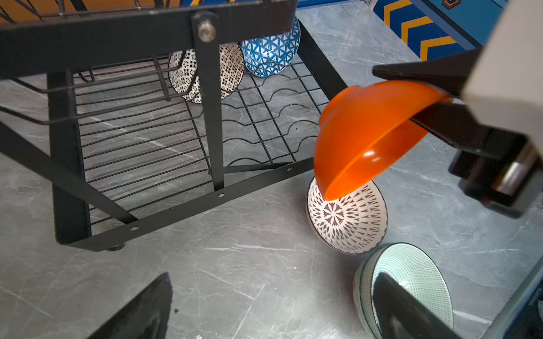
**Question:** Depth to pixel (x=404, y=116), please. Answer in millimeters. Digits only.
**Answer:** 119

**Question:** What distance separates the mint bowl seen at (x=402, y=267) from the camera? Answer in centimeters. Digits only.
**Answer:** 27.8

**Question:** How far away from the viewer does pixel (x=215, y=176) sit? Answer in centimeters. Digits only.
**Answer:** 21.7

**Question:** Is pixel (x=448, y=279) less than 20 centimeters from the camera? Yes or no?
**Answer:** no

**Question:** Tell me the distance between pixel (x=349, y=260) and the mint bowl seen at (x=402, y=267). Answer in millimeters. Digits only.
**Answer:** 68

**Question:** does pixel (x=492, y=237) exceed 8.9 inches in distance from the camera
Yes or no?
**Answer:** yes

